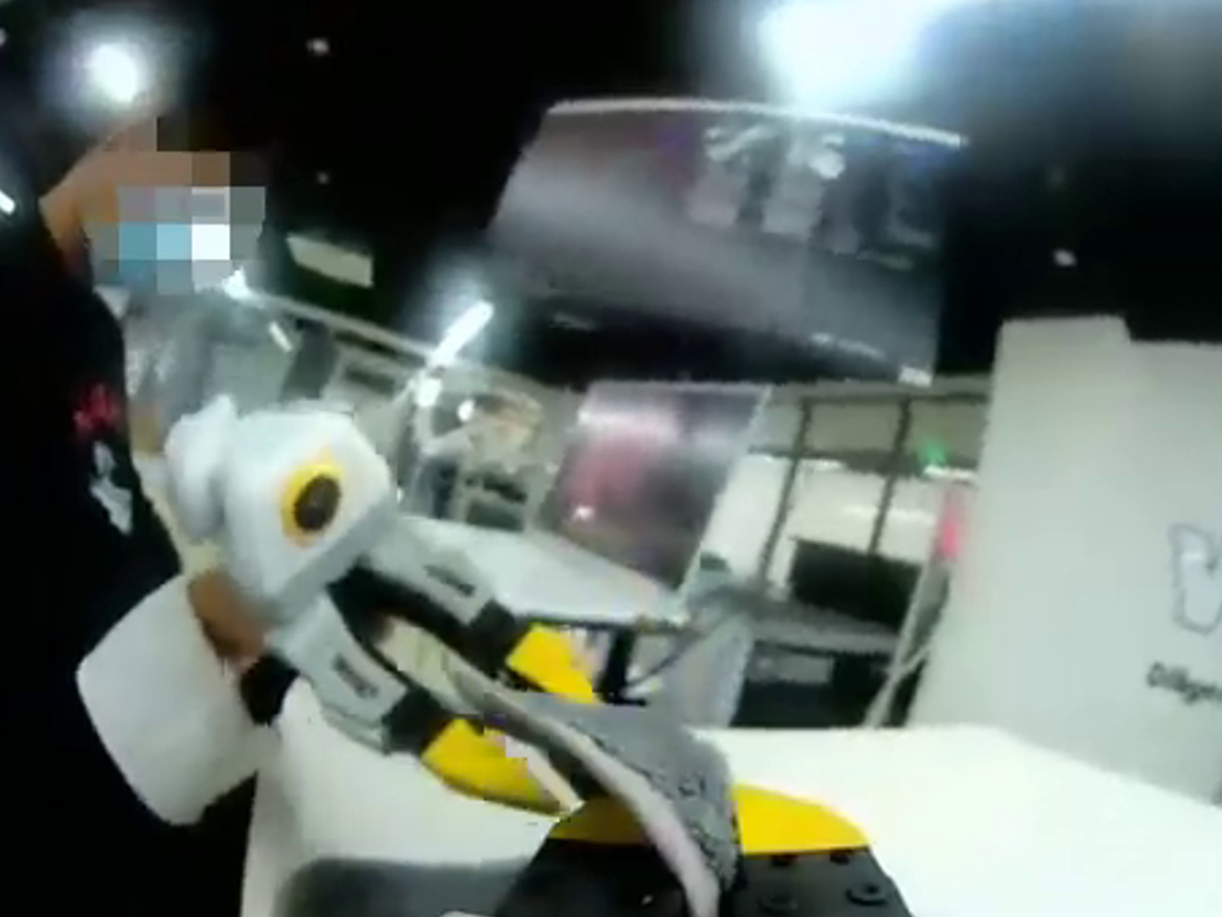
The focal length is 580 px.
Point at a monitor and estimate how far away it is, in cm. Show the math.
Pixel: (652, 450)
Opposite edges: (605, 559), (681, 386)
Apparent size = √((681 − 605)² + (559 − 386)²) = 189 px
True size ≈ 22.1 cm
Distance from the camera = focal length × true size / apparent size = 580 × 22.1 / 189 = 67.8 cm
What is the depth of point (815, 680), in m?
2.521
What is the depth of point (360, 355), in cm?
434.7
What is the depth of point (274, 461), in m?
0.155
